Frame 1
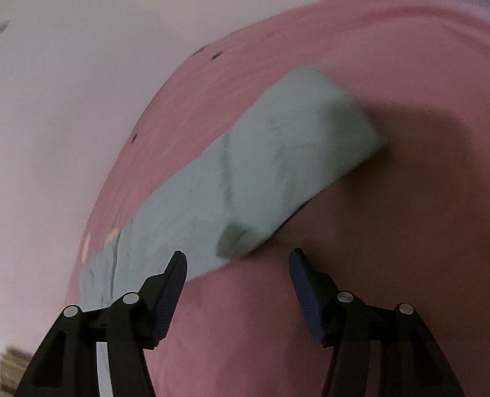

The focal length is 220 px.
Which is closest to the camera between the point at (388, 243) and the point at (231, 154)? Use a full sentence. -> Weighing the point at (388, 243) against the point at (231, 154) for camera distance, the nearer is the point at (388, 243).
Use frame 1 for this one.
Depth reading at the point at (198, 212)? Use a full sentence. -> Looking through the camera, the point at (198, 212) is about 210 mm away.
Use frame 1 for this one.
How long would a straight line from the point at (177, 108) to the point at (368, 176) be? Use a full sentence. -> The point at (177, 108) and the point at (368, 176) are 417 mm apart.
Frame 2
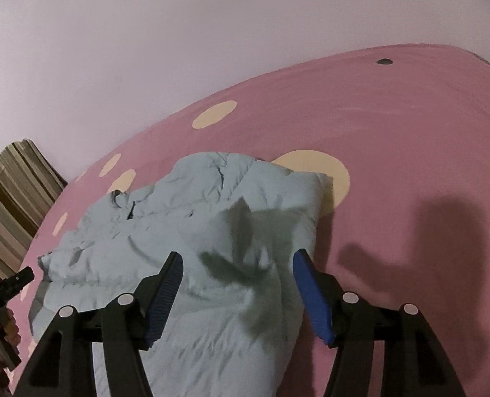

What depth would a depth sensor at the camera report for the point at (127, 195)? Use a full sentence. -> The point at (127, 195) sits 363 mm from the camera.
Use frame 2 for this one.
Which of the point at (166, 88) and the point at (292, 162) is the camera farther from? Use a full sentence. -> Looking at the point at (166, 88) and the point at (292, 162), the one further back is the point at (166, 88).
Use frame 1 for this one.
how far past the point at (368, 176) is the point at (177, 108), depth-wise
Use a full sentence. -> Taking the point at (368, 176) as the reference, the point at (177, 108) is farther away by 308 mm.
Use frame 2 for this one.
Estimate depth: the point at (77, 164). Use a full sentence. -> The distance from the camera to the point at (77, 164) is 828 mm.
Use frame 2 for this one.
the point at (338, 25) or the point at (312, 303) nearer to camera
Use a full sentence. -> Of the point at (312, 303) and the point at (338, 25), the one nearer the lens is the point at (312, 303).
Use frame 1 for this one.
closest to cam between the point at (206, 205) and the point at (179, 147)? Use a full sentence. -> Out of the point at (206, 205) and the point at (179, 147), closest to the camera is the point at (206, 205).
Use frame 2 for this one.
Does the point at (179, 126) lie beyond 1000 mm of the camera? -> no
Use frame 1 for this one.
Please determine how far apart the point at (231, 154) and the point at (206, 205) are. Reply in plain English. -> Straight-line distance, the point at (231, 154) to the point at (206, 205): 55 mm.
